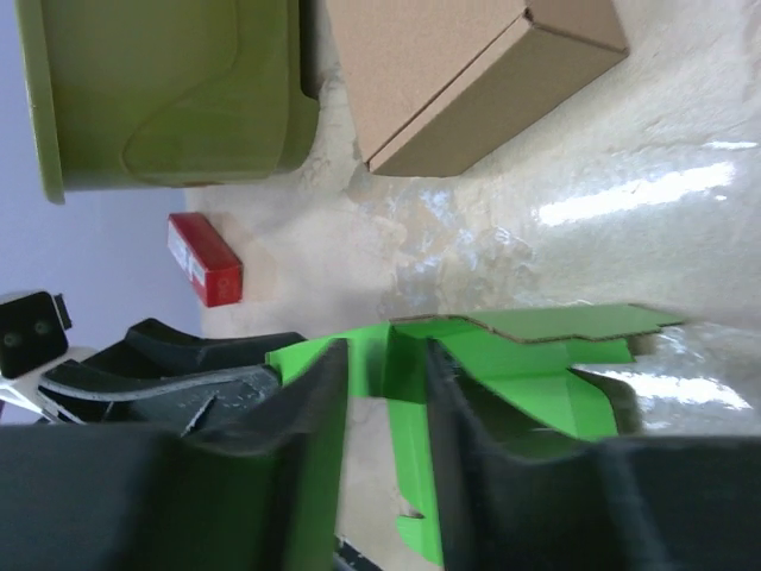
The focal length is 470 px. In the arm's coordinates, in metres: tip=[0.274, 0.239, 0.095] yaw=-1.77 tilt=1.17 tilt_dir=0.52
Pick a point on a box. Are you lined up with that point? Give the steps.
Box: at (212, 267)
Spot straight below the gripper: (385, 349)
Error right in the picture ≈ -0.395 m
Error up in the picture ≈ 0.005 m
Picture right, in the arm's axes = (cos(yaw), sin(yaw)) = (cos(-1.77), sin(-1.77)) = (-0.198, -0.980)
Picture up, in the arm's axes = (-sin(yaw), cos(yaw)) = (0.980, -0.198)
Move = error right × picture right + error up × picture up = -0.395 × (-0.198, -0.980) + 0.005 × (0.980, -0.198) = (0.083, 0.386) m
Goal = tip + move = (0.274, 0.239) + (0.083, 0.386) = (0.357, 0.625) m
Distance to move = √(0.083² + 0.386²) = 0.395 m
Lined up (within 0.02 m)? 0.395 ≥ 0.02, so no
